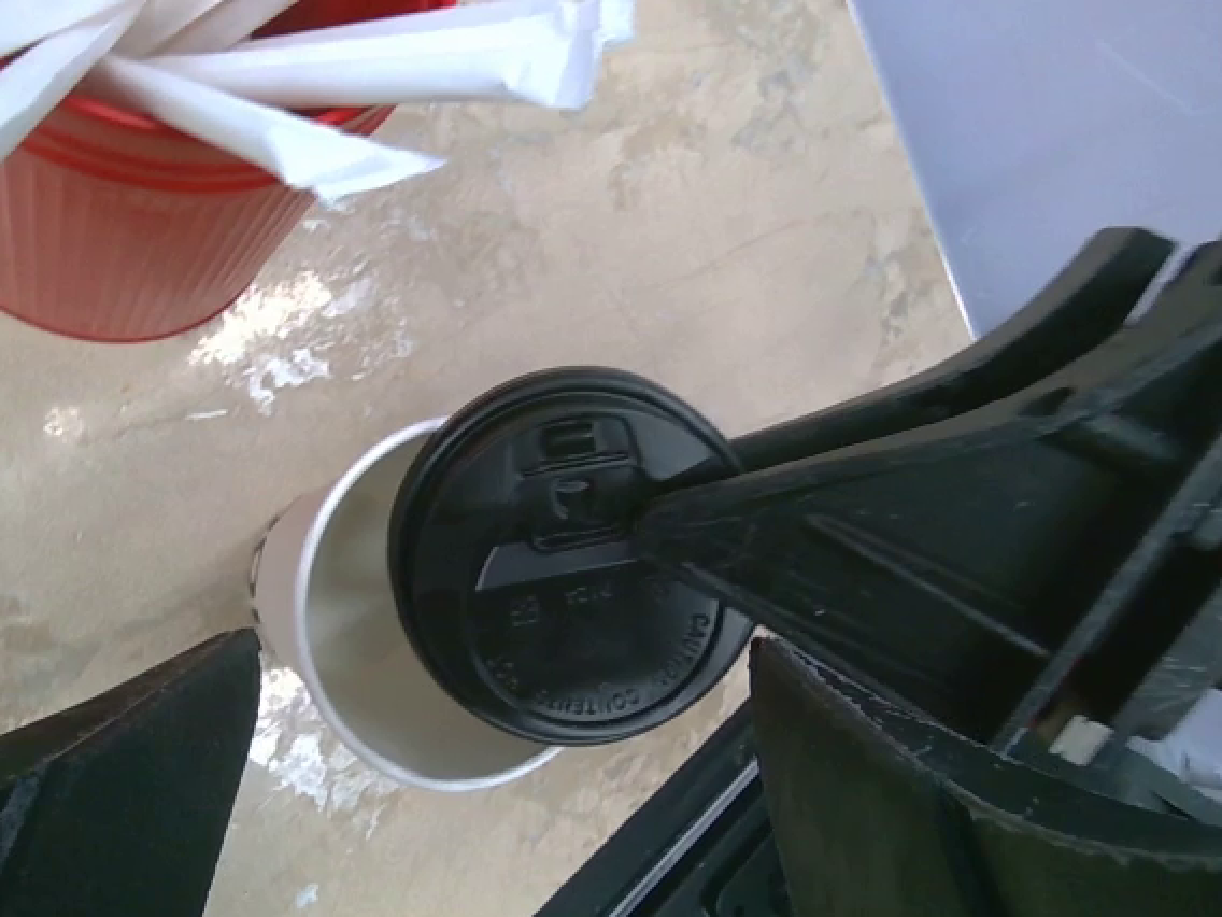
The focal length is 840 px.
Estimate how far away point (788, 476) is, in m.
0.163
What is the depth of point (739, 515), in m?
0.167
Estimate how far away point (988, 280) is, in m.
0.521
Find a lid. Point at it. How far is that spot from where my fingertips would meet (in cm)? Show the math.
Where the fingertips would meet: at (500, 658), depth: about 14.8 cm
Lid: at (564, 640), depth: about 18.8 cm
Ahead = object depth - fingertip depth = 18.8 - 14.8 = 4.0 cm
Right of the fingertips: about 1.2 cm
Down from the fingertips: about 0.3 cm
Total distance = sqrt(ahead^2 + right^2 + down^2) = sqrt(4.0^2 + 1.2^2 + 0.3^2) = 4.2 cm
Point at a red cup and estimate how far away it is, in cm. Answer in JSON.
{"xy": [115, 227], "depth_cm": 16.4}
